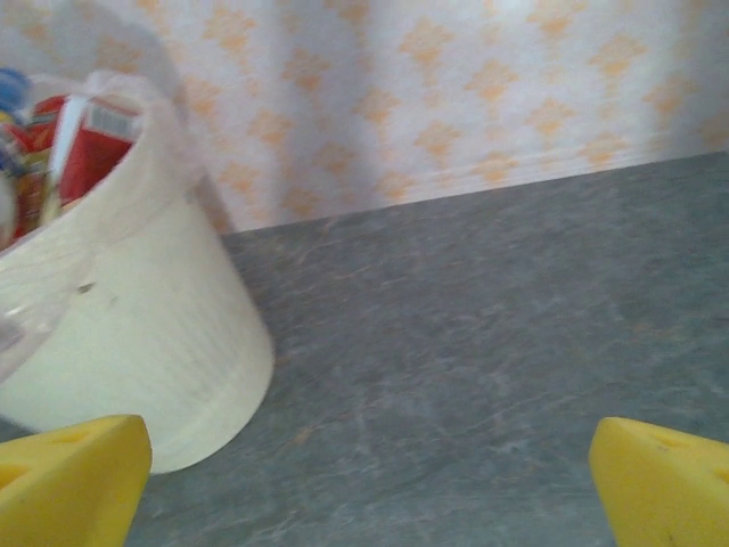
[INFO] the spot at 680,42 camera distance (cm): 49.8
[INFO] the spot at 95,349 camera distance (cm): 31.8
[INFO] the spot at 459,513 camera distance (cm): 37.6
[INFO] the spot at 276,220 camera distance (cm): 69.7
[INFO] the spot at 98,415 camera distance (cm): 36.4
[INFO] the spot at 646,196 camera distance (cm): 56.8
